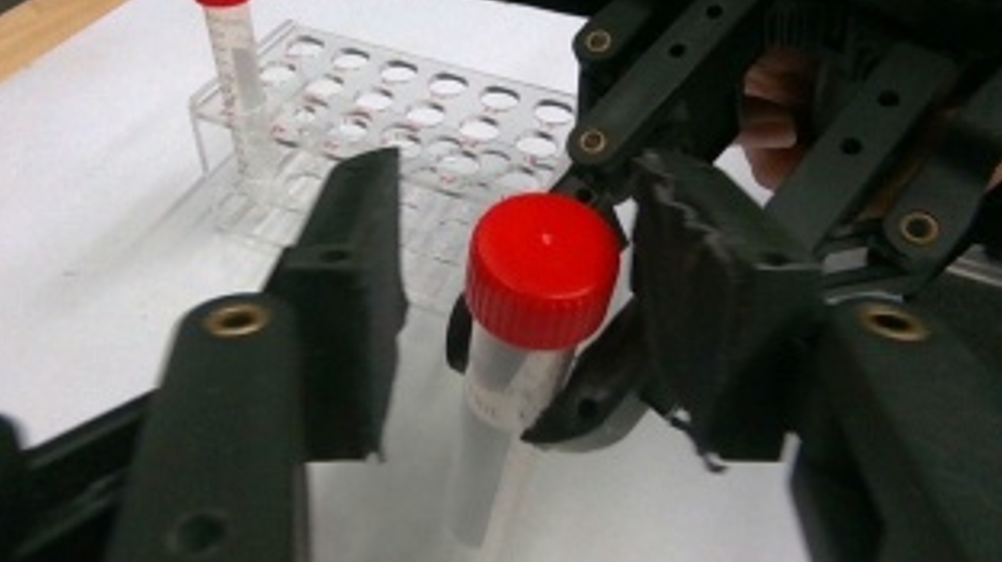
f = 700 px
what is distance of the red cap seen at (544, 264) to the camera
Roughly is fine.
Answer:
From where the picture was taken, the red cap seen at (544, 264) is about 4 inches away.
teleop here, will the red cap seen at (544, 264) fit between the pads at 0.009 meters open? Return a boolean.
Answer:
False
